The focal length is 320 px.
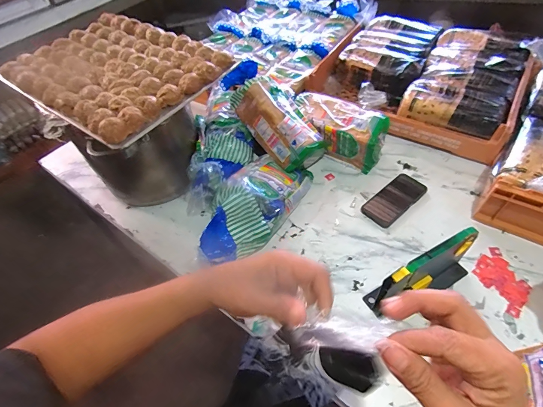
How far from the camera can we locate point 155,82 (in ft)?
2.11

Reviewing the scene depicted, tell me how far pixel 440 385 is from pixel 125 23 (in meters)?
0.95

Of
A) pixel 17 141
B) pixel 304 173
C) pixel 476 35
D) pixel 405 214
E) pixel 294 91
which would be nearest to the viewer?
pixel 405 214

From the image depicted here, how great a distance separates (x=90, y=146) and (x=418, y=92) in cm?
81.8

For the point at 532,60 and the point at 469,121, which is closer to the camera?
the point at 469,121

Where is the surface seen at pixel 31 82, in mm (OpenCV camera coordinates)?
(-506, -256, 670)

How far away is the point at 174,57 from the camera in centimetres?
67.8

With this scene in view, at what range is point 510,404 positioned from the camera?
181 millimetres

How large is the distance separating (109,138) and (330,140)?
20.65 inches

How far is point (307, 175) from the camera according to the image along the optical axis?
0.84 meters

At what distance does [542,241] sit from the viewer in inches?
26.29

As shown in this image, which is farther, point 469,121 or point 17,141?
point 17,141

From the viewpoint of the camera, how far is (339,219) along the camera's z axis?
769 mm

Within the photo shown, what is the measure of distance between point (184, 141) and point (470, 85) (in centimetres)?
78.3

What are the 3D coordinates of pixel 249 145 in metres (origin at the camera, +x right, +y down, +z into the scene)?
(-0.058, -0.157, 0.855)

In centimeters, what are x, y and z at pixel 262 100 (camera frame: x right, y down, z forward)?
(-2.3, -27.3, 83.7)

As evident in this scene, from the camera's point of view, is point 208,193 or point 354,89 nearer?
point 208,193

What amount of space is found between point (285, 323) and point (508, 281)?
603 mm

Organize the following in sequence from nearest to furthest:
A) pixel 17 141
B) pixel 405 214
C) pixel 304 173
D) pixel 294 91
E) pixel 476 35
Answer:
pixel 405 214 < pixel 304 173 < pixel 294 91 < pixel 476 35 < pixel 17 141

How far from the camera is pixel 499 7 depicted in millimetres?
1726

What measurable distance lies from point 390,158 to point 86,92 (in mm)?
741

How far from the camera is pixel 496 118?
774mm

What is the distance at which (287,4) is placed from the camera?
1300mm
